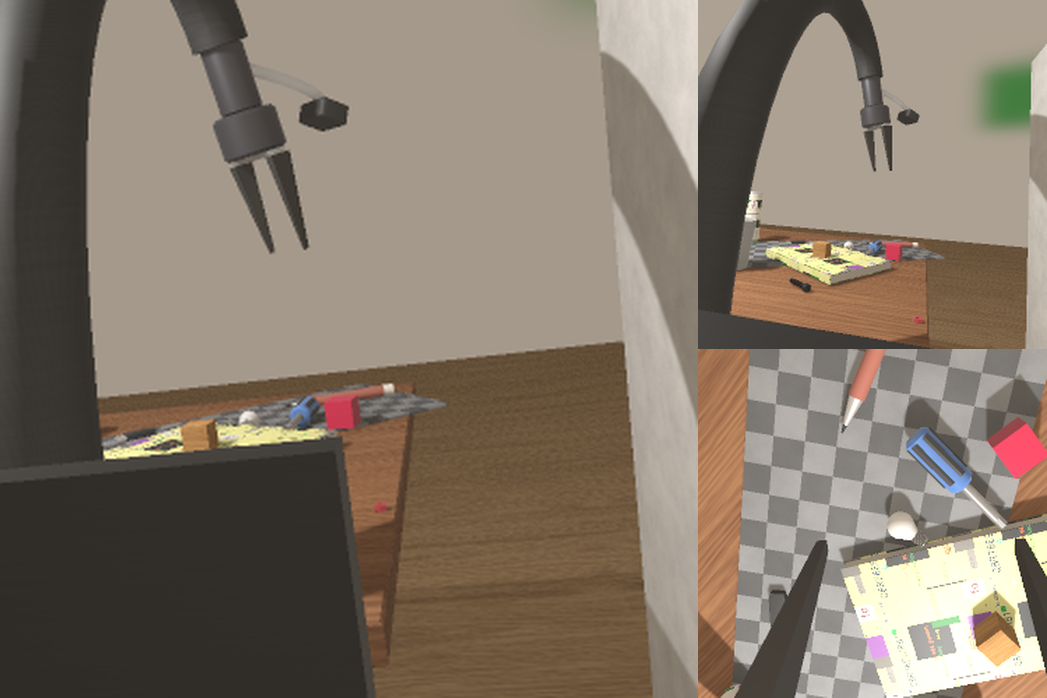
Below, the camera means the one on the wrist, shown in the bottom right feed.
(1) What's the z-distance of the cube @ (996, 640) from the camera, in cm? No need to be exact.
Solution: Around 37 centimeters.
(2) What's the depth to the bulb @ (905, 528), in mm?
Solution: Around 362 millimeters.
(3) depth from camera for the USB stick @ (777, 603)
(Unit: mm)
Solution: Around 424 millimeters.
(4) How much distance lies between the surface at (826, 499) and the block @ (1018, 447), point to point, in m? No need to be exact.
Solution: Around 0.17 meters.
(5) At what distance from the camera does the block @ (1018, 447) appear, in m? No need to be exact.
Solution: Around 0.31 meters.
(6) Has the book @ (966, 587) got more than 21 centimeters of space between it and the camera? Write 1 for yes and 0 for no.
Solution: 1
